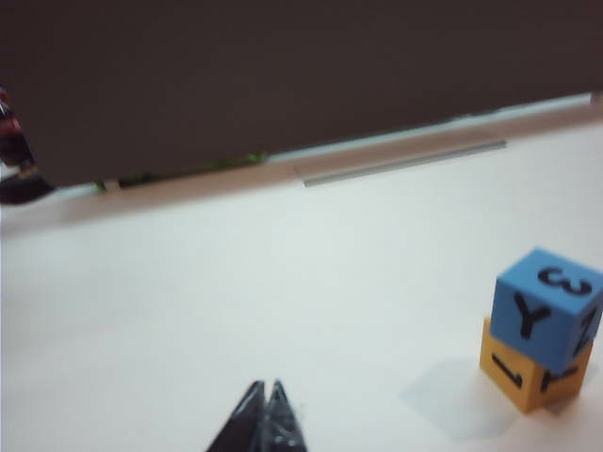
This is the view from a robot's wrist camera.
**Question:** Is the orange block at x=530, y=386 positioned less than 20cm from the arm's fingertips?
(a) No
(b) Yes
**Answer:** (a)

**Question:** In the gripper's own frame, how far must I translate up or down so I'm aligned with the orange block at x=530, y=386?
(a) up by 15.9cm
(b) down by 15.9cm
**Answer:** (b)

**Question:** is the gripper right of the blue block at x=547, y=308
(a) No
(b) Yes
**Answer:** (a)

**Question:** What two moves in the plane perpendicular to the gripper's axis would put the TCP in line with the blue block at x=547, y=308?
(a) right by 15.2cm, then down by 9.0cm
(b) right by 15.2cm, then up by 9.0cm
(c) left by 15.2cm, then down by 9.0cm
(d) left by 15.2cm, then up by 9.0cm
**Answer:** (a)

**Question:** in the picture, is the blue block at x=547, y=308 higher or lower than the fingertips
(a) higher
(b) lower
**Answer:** (a)

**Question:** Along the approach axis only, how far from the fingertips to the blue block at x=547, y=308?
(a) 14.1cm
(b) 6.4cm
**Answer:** (a)

